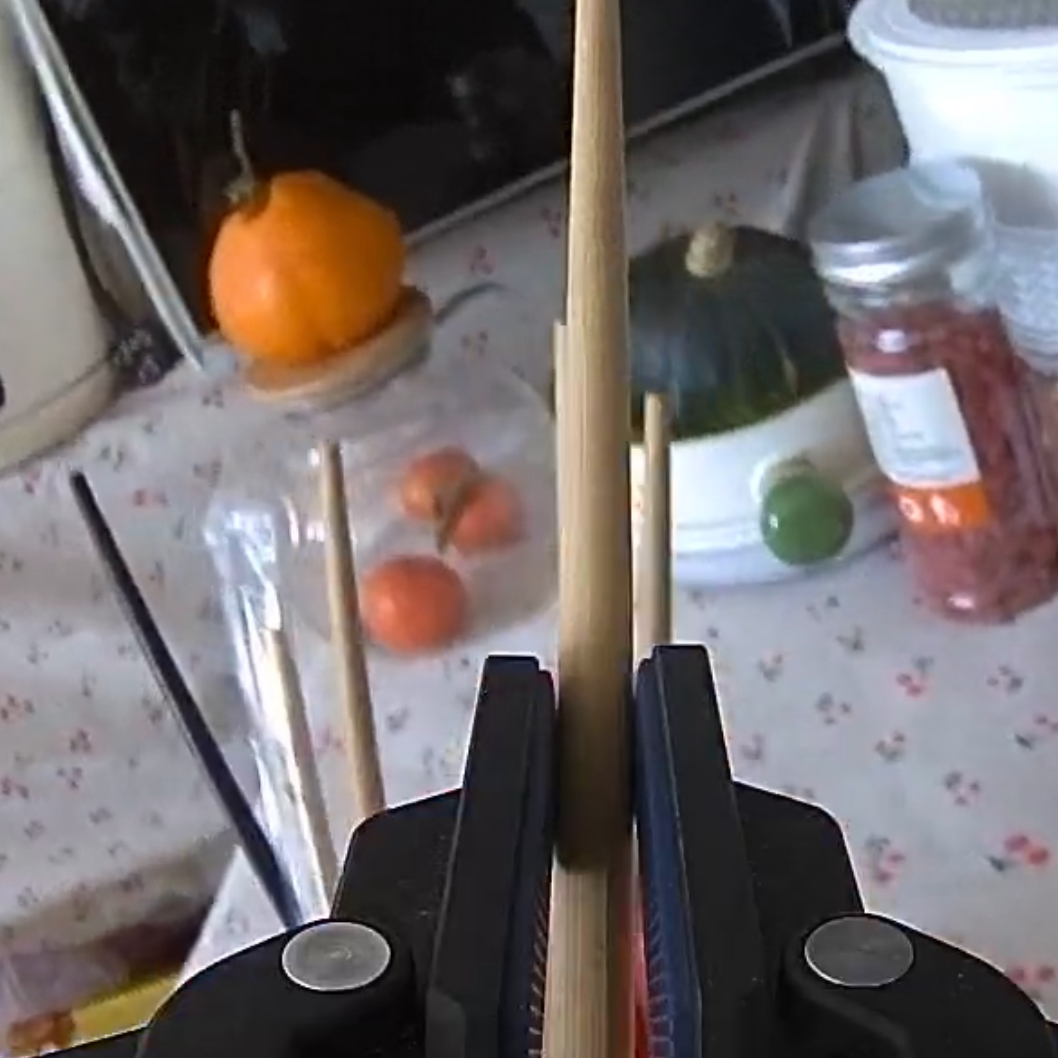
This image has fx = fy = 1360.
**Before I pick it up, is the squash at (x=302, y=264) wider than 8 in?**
no

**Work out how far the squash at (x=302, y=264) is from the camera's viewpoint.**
around 20.3 in

